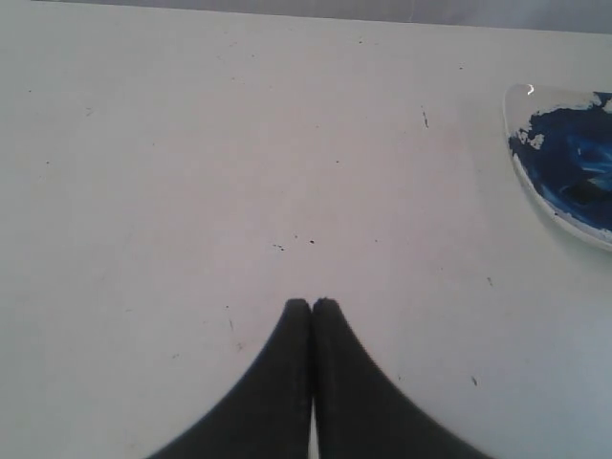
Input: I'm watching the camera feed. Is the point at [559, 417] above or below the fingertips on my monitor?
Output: Below.
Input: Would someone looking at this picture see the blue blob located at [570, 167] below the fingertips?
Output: Nope.
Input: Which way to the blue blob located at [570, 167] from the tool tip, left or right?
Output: right
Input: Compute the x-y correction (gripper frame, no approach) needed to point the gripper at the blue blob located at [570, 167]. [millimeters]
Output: right: 215, down: 33
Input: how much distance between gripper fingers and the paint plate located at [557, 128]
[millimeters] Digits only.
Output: 398
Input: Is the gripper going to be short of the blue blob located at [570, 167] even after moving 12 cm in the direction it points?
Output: Yep.
